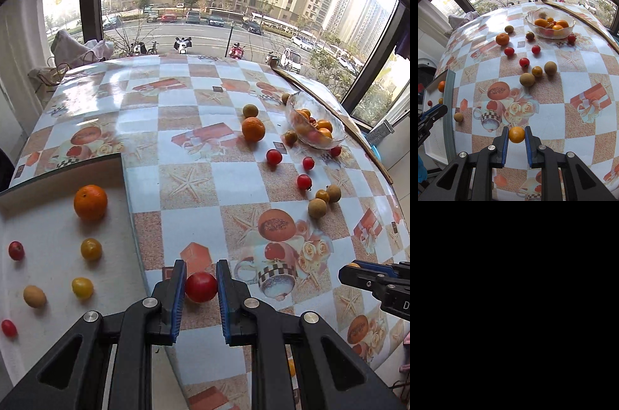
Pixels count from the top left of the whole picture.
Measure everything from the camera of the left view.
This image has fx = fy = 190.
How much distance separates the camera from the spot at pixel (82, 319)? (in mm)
58 millimetres.
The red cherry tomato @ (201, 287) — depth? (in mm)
108 millimetres.
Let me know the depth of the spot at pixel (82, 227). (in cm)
18.2 centimetres.
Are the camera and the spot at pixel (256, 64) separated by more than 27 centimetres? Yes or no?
Yes.
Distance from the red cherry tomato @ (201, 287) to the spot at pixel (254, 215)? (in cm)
13.5 centimetres.
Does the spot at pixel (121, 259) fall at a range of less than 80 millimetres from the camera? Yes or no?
No.
